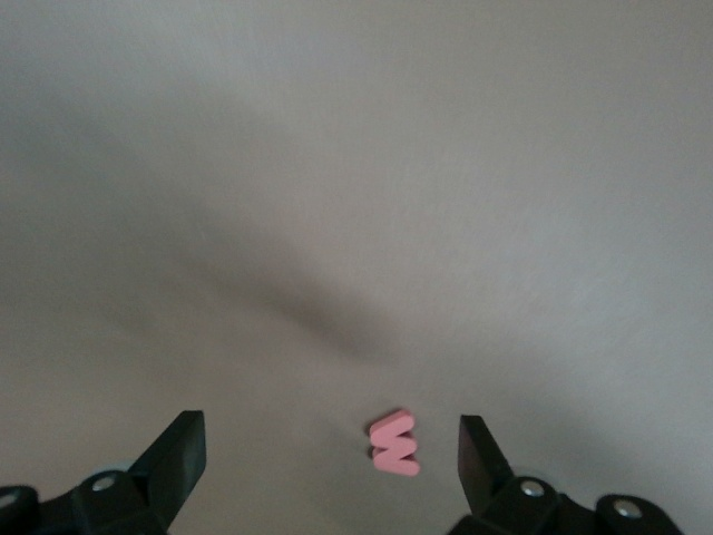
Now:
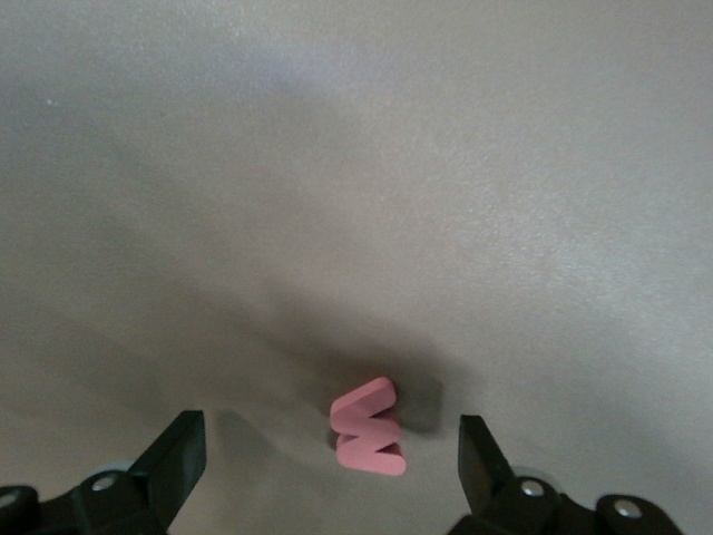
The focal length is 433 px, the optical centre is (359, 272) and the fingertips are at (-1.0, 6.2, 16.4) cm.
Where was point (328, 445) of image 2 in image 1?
[366, 455]
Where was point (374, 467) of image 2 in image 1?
[398, 470]
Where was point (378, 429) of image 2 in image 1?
[401, 443]
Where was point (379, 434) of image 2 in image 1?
[402, 446]
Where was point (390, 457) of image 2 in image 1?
[409, 463]
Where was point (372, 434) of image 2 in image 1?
[398, 447]
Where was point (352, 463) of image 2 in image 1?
[383, 467]
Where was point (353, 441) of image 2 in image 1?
[385, 452]
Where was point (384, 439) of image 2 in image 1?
[406, 450]
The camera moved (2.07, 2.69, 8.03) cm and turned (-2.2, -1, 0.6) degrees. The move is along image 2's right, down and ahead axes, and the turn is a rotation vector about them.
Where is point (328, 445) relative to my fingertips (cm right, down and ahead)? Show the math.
Same point in image 1: (366, 455)
Lens distortion: small
Corrected for the turn = (366, 455) rotated by (2.2, 1, -0.6) degrees = (375, 436)
Shift in x = 375 - 328 = 47 px
Pixels from centre = 375 - 359 = 16 px
Depth = (focal length * move right - pixels from centre * move ahead) / shift = (433 * 2.07 - 16 * 8.03) / 47 = (896.31 - 128.48) / 47 = 767.83 / 47 = 16.3 cm
Right of the camera = (x - centre x) * depth / focal length = (328 - 359) * 16.3 / 433 = -1.2 cm
Down from the camera = (y - centre y) * depth / focal length = (445 - 272) * 16.3 / 433 = 6.5 cm
From the fingertips = (right, down, depth) - fingertips = (-1.2, 6.5, 16.3) - (-1.0, 6.2, 16.4) = (-0.2, 0.3, -0.1) cm
Between the fingers? yes
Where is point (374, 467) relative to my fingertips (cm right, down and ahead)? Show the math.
Same point in image 1: (398, 470)
Lens distortion: small
Corrected for the turn = (398, 470) rotated by (2.2, 1, -0.6) degrees = (407, 450)
Shift in x = 407 - 374 = 33 px
Pixels from centre = 407 - 359 = 48 px
Depth = (focal length * move right - pixels from centre * move ahead) / shift = (433 * 2.07 - 48 * 8.03) / 33 = (896.31 - 385.44) / 33 = 510.87 / 33 = 15.5 cm
Right of the camera = (x - centre x) * depth / focal length = (374 - 359) * 15.5 / 433 = 0.5 cm
Down from the camera = (y - centre y) * depth / focal length = (467 - 272) * 15.5 / 433 = 7.0 cm
From the fingertips = (right, down, depth) - fingertips = (0.5, 7.0, 15.5) - (-1.0, 6.2, 16.4) = (1.5, 0.8, -0.9) cm
Between the fingers? yes
